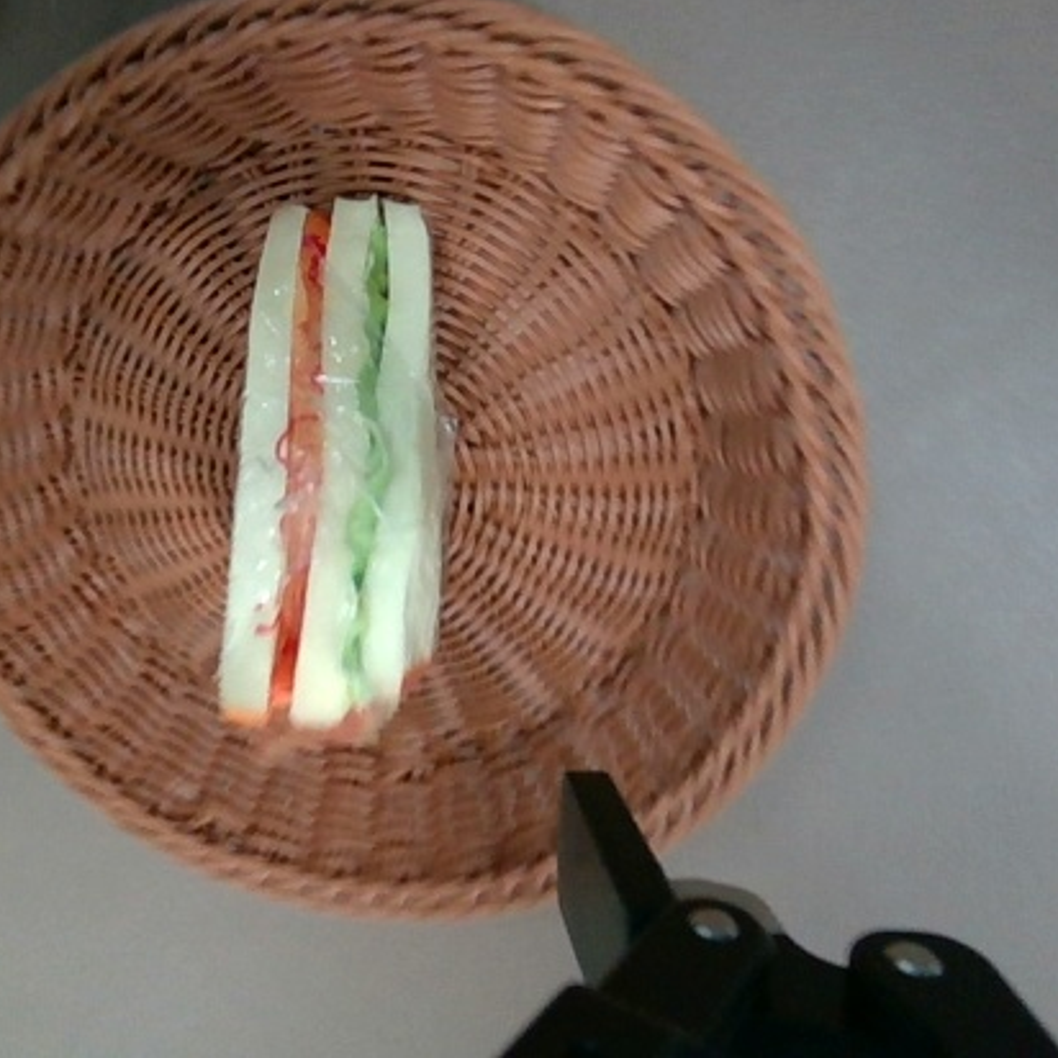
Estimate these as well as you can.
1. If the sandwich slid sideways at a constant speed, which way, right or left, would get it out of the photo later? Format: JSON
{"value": "right"}
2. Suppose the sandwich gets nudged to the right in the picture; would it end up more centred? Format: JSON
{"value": "yes"}
